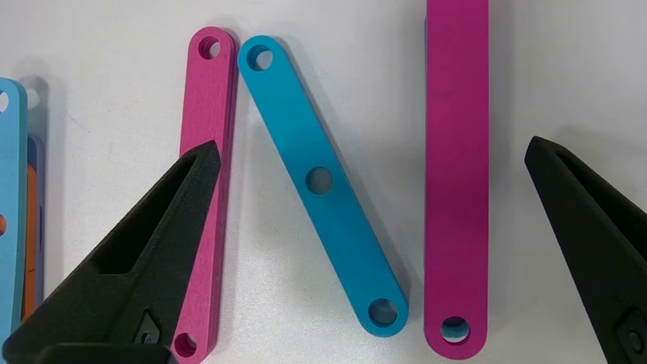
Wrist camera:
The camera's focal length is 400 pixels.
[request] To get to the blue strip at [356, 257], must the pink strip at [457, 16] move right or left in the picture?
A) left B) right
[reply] A) left
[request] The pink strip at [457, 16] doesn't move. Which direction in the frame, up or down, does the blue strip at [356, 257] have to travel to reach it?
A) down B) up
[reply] B) up
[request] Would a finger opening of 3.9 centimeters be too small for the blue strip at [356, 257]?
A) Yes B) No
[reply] B) No
